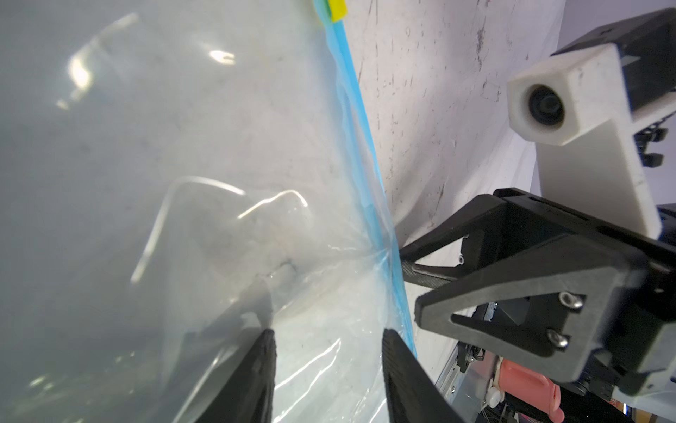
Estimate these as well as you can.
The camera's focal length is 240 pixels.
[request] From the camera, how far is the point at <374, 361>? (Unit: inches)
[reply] 6.4 inches
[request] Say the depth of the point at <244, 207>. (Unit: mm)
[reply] 78 millimeters
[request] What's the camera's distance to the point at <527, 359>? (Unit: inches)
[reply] 4.6 inches
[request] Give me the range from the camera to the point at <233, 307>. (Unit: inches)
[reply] 3.3 inches
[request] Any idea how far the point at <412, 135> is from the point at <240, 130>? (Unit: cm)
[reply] 10.2 centimeters
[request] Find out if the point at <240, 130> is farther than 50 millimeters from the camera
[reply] yes
